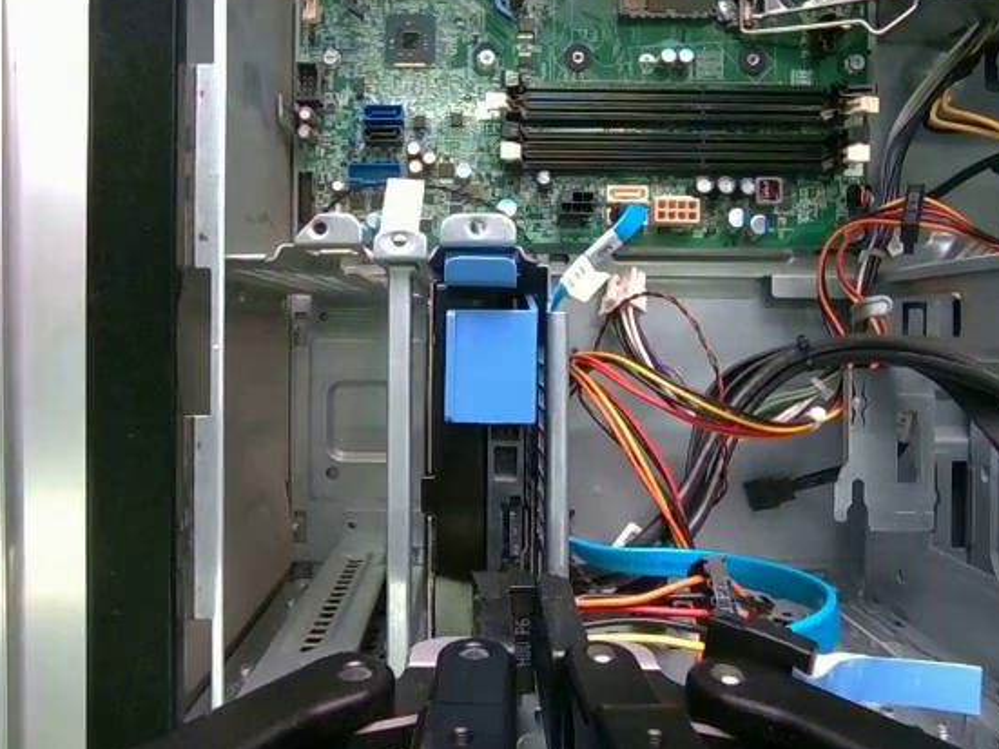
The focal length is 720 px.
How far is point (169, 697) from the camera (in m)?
0.149
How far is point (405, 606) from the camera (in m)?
0.168
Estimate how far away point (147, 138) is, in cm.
14.9
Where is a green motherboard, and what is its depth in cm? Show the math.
Location: (503, 51)
Endpoints: (298, 68), (867, 68)
Span in the image = 867 − 298 = 569 px
True span ≈ 24.1 cm
Distance = focal length × true span / span in the image = 720 × 24.1 / 569 = 30.5 cm
